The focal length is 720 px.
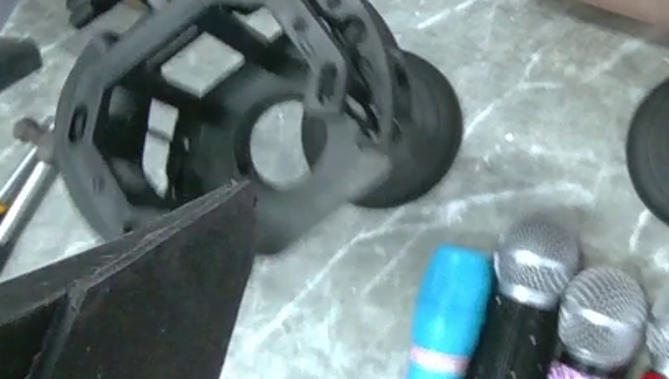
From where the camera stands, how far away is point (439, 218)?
474 mm

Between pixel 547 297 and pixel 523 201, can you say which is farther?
pixel 523 201

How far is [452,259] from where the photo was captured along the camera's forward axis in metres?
0.431

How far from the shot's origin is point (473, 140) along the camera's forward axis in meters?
0.472

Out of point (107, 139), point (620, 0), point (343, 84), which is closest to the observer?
point (343, 84)

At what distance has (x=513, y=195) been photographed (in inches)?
18.04

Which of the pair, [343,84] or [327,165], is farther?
[327,165]

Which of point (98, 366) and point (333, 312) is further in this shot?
point (333, 312)

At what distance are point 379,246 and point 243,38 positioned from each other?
0.276 meters

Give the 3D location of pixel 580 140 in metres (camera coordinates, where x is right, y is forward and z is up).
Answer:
(0.160, 0.446, 0.031)

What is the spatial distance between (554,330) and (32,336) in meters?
0.366

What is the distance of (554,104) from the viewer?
1.492ft

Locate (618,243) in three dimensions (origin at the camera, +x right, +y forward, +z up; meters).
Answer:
(0.178, 0.431, -0.035)

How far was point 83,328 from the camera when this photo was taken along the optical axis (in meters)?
0.098

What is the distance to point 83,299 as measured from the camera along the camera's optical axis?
0.322 ft

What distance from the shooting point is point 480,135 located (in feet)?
1.543

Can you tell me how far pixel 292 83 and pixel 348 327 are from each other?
267 mm

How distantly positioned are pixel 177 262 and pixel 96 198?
4.54 inches

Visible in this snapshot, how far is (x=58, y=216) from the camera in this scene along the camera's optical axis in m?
0.576

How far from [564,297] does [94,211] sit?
273 millimetres

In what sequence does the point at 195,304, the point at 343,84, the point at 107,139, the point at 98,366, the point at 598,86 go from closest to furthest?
1. the point at 98,366
2. the point at 195,304
3. the point at 343,84
4. the point at 107,139
5. the point at 598,86

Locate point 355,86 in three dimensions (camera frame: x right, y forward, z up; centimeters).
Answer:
(0.6, 20.2, 2.9)

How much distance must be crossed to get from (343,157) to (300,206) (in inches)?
0.92
